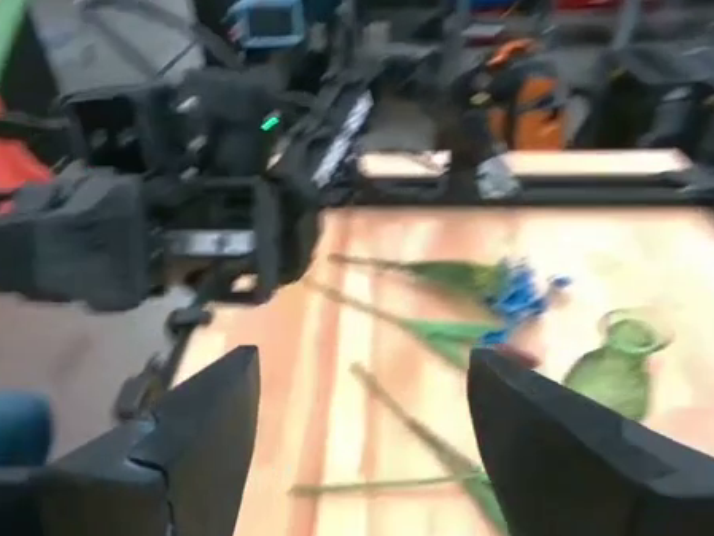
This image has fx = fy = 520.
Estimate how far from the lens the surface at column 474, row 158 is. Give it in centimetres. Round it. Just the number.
80
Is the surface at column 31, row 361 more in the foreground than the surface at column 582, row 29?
yes
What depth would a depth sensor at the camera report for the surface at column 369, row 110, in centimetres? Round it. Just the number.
44
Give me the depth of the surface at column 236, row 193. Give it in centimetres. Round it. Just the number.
23
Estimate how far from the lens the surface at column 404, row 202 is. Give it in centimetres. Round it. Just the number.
85
